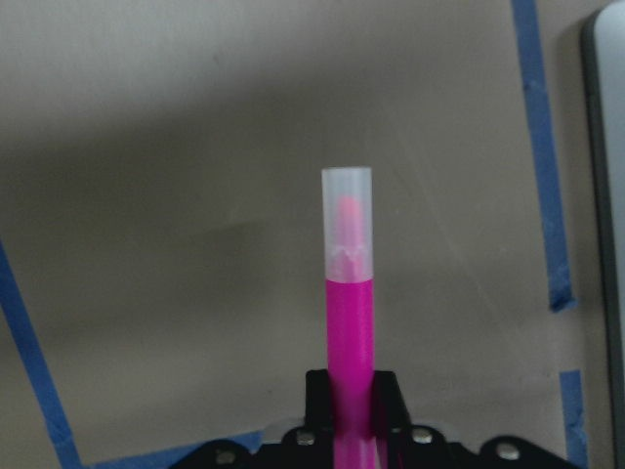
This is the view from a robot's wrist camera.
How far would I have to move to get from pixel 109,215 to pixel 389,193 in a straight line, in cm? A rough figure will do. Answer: approx. 11 cm
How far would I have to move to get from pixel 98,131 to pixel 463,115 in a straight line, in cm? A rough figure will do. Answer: approx. 14 cm
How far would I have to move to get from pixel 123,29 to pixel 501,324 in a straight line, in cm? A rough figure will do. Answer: approx. 19 cm
